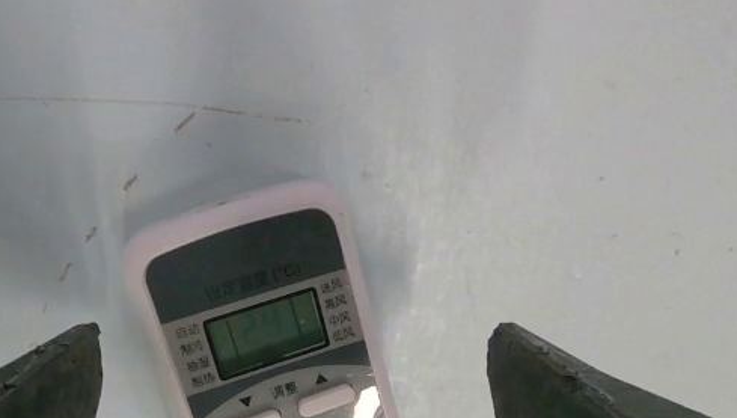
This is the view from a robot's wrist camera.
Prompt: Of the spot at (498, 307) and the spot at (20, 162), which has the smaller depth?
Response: the spot at (20, 162)

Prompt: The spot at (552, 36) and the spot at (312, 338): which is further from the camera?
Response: the spot at (552, 36)

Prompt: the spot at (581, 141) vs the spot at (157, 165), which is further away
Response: the spot at (581, 141)

